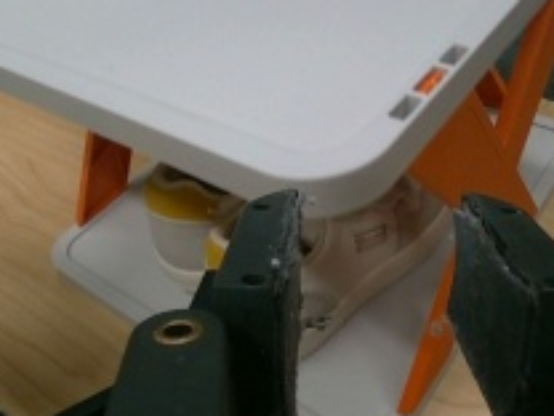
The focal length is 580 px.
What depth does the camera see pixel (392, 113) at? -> about 14.3 centimeters
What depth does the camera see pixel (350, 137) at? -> about 13.9 centimeters
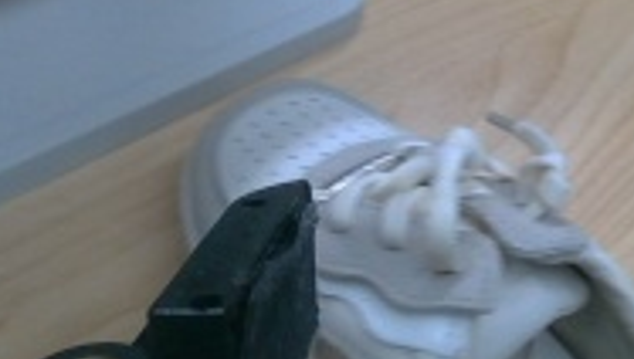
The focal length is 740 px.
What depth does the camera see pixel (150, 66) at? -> about 25.0 centimeters
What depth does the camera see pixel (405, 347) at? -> about 14.7 centimeters
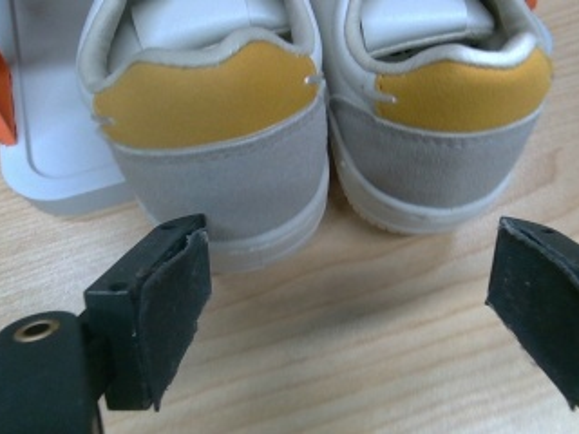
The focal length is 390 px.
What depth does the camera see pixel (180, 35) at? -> about 10.7 centimeters
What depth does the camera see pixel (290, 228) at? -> about 10.4 centimeters
